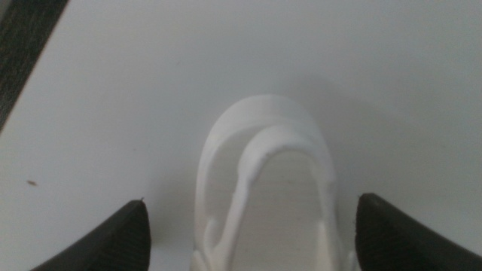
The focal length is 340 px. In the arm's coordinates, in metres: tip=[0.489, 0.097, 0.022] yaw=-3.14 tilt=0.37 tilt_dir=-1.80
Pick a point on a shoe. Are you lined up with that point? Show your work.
Shoe: at (263, 189)
Going straight down, the gripper lands at: (250, 208)
Error right in the picture: about 0.006 m
Error up in the picture: about 0.007 m
Picture right, in the arm's axes = (cos(yaw), sin(yaw)) = (cos(-3.14), sin(-3.14)) = (-1.000, -0.002)
Picture up, in the arm's axes = (-sin(yaw), cos(yaw)) = (0.002, -1.000)
Move = error right * picture right + error up * picture up = 0.006 * (-1.000, -0.002) + 0.007 * (0.002, -1.000) = (-0.006, -0.007) m
Target = tip + move = (0.489, 0.097) + (-0.006, -0.007) = (0.483, 0.090) m
Distance to move = sqrt((-0.006)^2 + (-0.007)^2) = 0.009 m
Lined up (within 0.02 m)? 0.009 < 0.02, so yes
